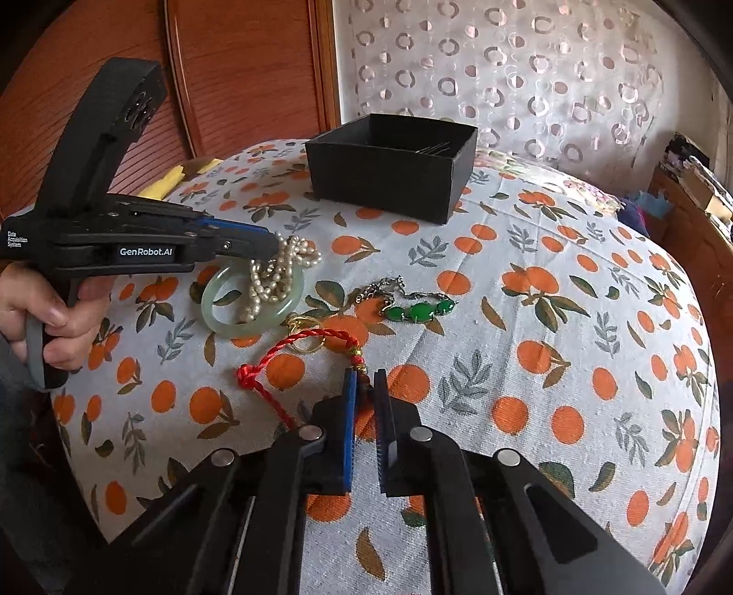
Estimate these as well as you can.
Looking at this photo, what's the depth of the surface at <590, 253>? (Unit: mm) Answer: 185 mm.
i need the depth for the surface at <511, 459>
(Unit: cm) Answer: 6.4 cm.
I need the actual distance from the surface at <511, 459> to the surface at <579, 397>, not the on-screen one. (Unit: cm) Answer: 8.8 cm.
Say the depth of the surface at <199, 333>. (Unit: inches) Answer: 6.2 in.
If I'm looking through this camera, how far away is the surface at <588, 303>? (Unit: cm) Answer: 15.2 cm.
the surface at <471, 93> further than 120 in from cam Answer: No.
